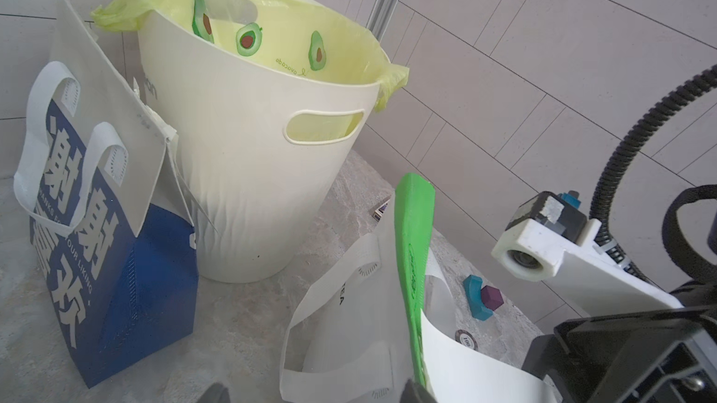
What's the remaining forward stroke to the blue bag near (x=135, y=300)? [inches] 5.8 in
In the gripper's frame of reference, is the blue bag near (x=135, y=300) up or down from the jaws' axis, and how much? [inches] down: 3.7 in
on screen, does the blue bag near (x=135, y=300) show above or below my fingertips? above
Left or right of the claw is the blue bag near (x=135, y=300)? left
